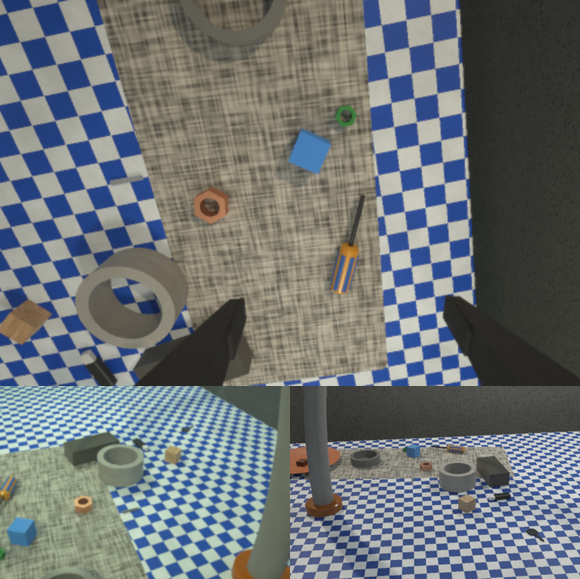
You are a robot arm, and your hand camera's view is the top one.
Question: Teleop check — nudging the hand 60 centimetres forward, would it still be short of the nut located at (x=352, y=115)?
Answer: no

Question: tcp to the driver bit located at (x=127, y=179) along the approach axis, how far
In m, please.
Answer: roughly 0.273 metres

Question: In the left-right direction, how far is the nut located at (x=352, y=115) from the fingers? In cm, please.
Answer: right: 2.6 centimetres

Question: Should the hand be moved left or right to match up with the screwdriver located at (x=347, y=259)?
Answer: right

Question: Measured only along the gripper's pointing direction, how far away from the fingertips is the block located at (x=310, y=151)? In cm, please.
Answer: roughly 24.9 centimetres

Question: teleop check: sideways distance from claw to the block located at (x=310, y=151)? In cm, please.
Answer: left: 1.7 centimetres

